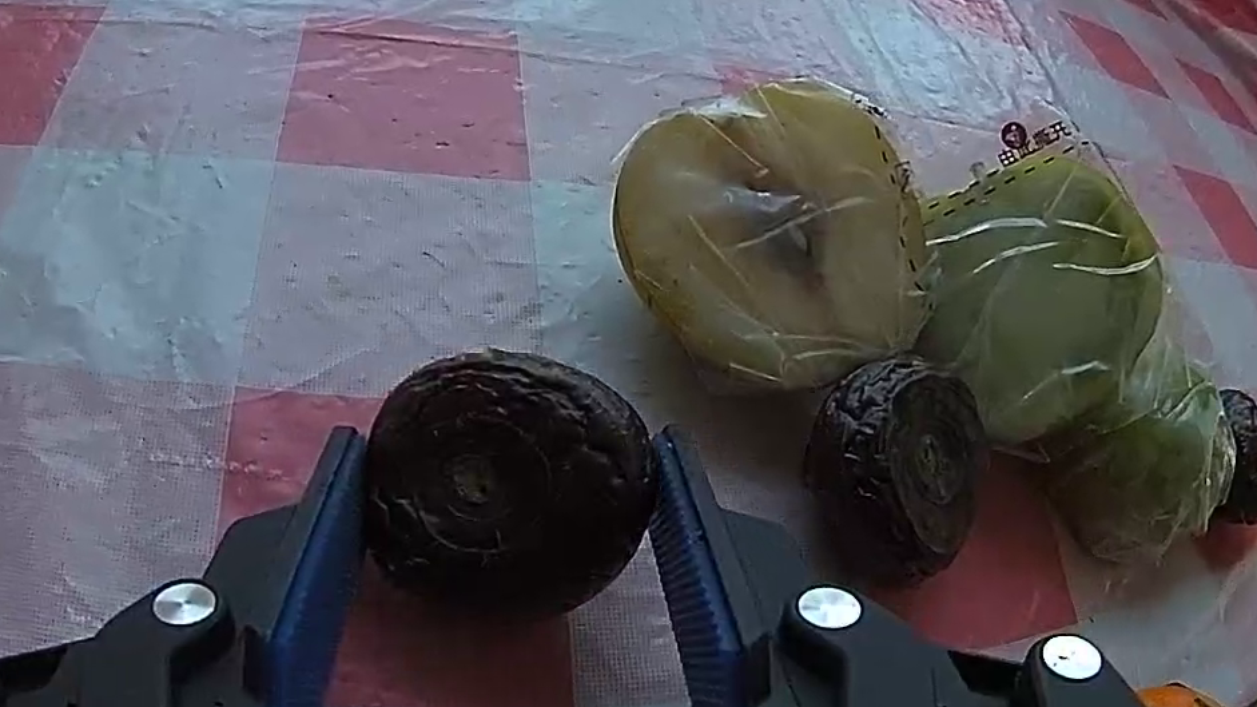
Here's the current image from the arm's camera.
What is the distance between the camera and the dark wrinkled fruit near <513, 473>, in mm?
107 mm or so.
Before I do anything, I need to know how wide the dark wrinkled fruit near <513, 473> is. Measure in mm.
Probably around 40 mm.
